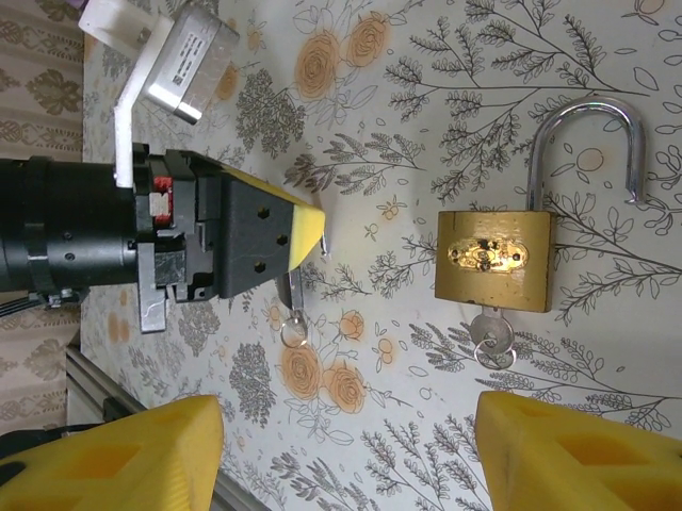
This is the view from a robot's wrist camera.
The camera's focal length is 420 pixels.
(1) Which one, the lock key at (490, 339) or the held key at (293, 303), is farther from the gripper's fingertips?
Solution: the held key
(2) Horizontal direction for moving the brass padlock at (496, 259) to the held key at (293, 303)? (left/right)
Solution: left
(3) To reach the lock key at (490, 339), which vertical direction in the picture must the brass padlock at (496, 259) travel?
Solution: down
